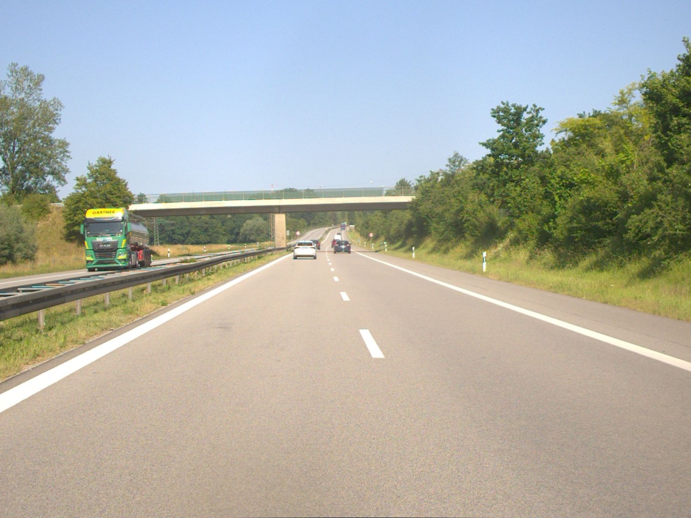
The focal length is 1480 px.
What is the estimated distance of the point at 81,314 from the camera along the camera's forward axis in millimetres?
26207

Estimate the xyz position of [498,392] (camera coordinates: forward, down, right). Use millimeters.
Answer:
(14624, 1314, 1510)

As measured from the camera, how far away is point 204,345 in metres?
20.8

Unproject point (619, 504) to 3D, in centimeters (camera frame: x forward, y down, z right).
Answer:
(848, 140, 157)

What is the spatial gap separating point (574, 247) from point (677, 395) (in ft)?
168

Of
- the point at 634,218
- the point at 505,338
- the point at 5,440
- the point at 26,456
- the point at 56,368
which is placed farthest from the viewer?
the point at 634,218

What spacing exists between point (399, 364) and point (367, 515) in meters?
9.50

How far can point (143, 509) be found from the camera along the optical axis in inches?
329

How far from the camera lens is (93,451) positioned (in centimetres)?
1050

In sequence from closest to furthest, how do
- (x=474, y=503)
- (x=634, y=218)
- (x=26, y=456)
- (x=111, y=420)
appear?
1. (x=474, y=503)
2. (x=26, y=456)
3. (x=111, y=420)
4. (x=634, y=218)

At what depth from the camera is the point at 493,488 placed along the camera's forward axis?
903cm

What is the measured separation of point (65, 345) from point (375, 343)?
4363mm

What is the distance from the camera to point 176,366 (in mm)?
17258

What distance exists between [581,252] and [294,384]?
162 feet

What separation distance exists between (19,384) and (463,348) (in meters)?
7.29

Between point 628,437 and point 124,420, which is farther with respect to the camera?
point 124,420

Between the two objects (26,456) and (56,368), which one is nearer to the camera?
(26,456)

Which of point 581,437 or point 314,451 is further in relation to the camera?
point 581,437

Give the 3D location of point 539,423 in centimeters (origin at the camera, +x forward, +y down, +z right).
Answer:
(1220, 135, 160)

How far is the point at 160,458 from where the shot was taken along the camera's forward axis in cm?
1020

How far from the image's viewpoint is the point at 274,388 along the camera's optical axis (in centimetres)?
1496

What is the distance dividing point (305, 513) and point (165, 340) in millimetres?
13891

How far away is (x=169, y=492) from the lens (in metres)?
8.84
